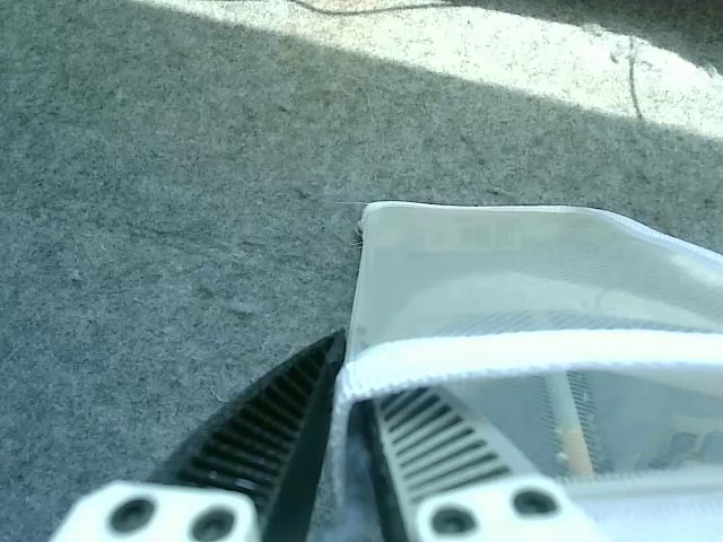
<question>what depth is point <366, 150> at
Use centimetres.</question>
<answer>The camera is 29.0 centimetres from point <366, 150>.</answer>
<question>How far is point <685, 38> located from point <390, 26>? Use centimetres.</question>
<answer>18.5 centimetres or so.</answer>
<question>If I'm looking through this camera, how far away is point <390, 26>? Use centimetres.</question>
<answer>Roughly 30.5 centimetres from the viewpoint.</answer>
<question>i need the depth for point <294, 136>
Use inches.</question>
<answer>Its depth is about 11.4 inches.</answer>
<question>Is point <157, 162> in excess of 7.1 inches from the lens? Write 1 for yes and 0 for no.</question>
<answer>1</answer>
